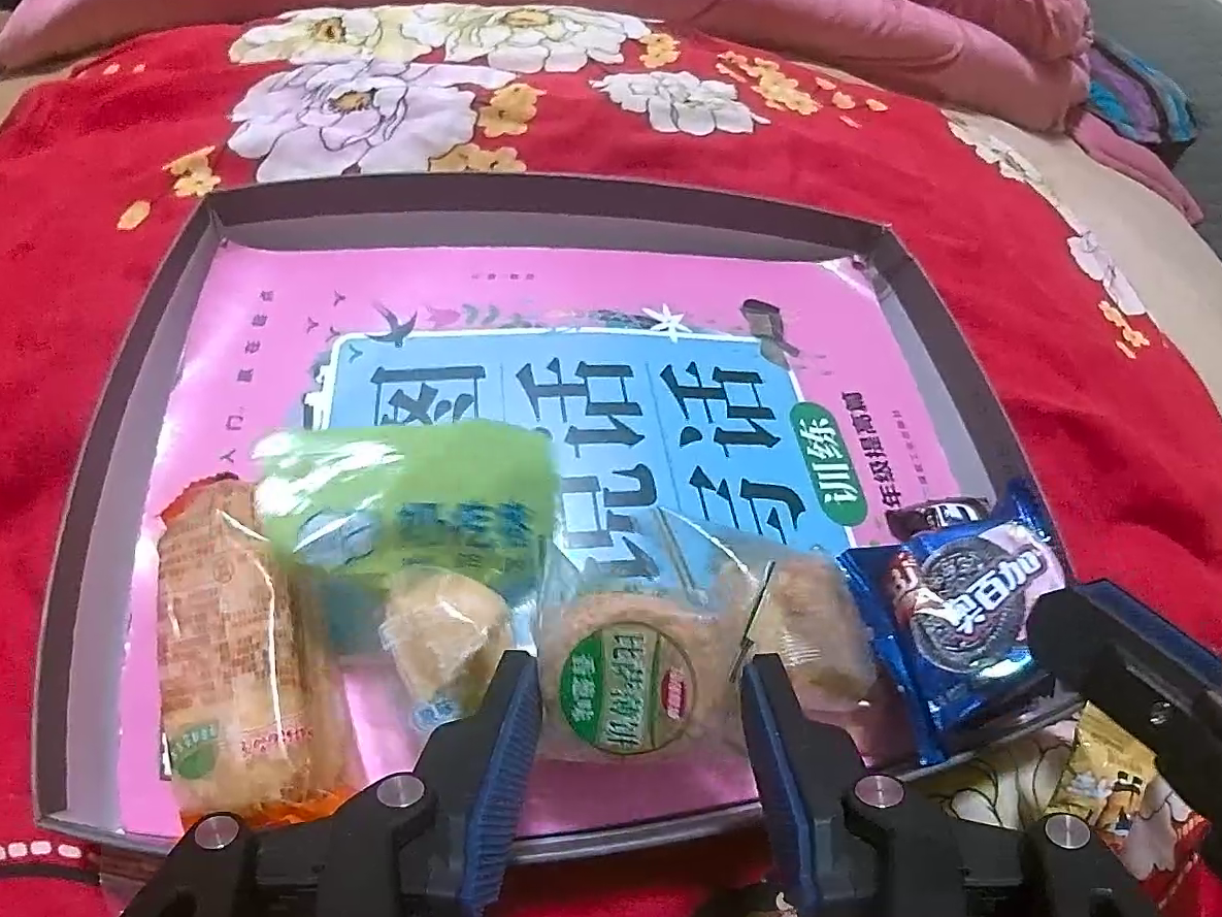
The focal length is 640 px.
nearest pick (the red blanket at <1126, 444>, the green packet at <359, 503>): The green packet.
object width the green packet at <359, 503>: 0.034 meters.
